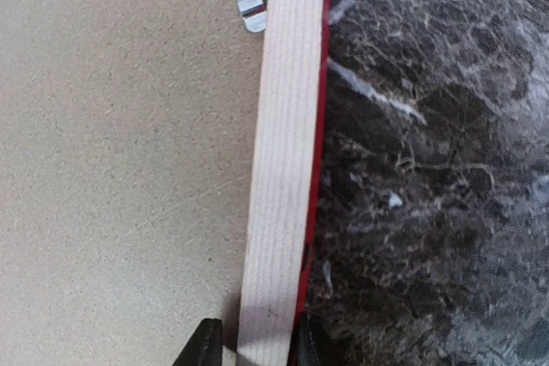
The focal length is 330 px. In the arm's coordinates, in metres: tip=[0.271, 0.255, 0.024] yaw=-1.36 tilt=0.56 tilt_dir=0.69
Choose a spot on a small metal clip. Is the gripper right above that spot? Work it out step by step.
Small metal clip: pixel (252, 9)
Spot straight below the gripper: (259, 331)
Gap right in the picture ≈ -0.002 m
Gap up in the picture ≈ 0.104 m
Picture right, in the arm's axes = (cos(yaw), sin(yaw)) = (cos(-1.36), sin(-1.36)) = (0.209, -0.978)
Picture up, in the arm's axes = (-sin(yaw), cos(yaw)) = (0.978, 0.209)
Move = gap right × picture right + gap up × picture up = -0.002 × (0.209, -0.978) + 0.104 × (0.978, 0.209) = (0.101, 0.024) m
Goal = tip + move = (0.271, 0.255) + (0.101, 0.024) = (0.372, 0.279) m
Length of the move = √(0.101² + 0.024²) = 0.104 m
Lined up (within 0.02 m)? 0.104 ≥ 0.02, so no
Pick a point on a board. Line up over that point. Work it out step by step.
Board: pixel (291, 100)
Spot straight below the gripper: (259, 331)
Gap right in the picture ≈ 0.010 m
Gap up in the picture ≈ 0.069 m
Picture right, in the arm's axes = (cos(yaw), sin(yaw)) = (cos(-1.36), sin(-1.36)) = (0.209, -0.978)
Picture up, in the arm's axes = (-sin(yaw), cos(yaw)) = (0.978, 0.209)
Move = gap right × picture right + gap up × picture up = 0.010 × (0.209, -0.978) + 0.069 × (0.978, 0.209) = (0.070, 0.005) m
Goal = tip + move = (0.271, 0.255) + (0.070, 0.005) = (0.341, 0.260) m
Length of the move = √(0.070² + 0.005²) = 0.070 m
Already lined up (within 0.02 m)? 0.070 ≥ 0.02, so no
